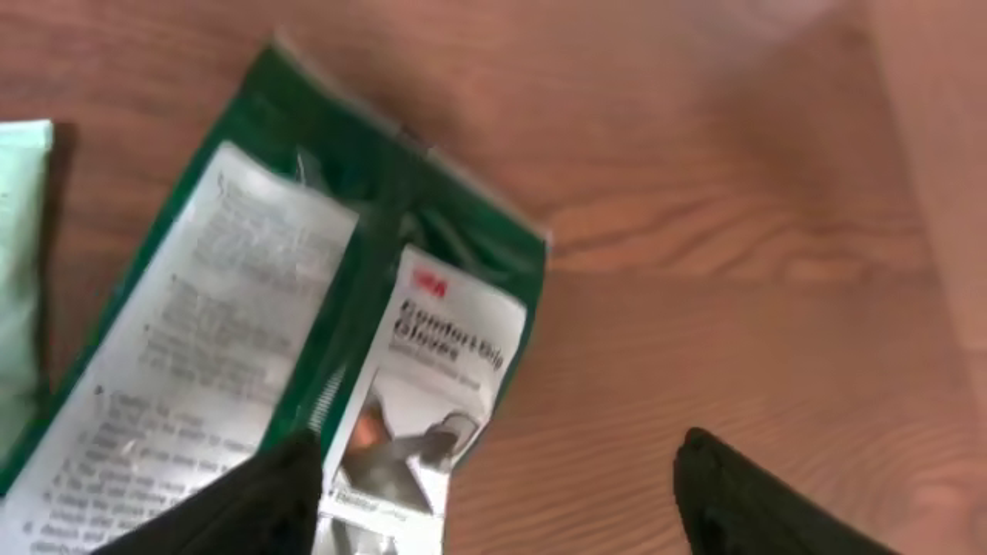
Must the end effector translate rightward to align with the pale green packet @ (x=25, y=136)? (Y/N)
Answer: N
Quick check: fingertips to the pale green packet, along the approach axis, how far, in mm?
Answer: 81
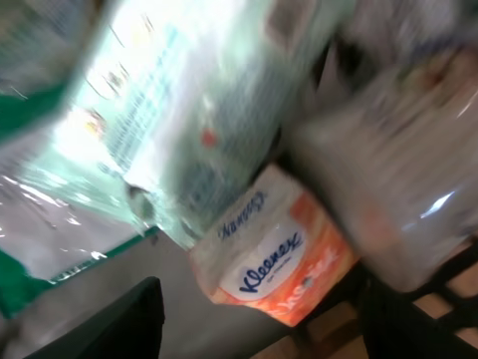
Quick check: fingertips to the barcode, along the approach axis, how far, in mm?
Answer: 75
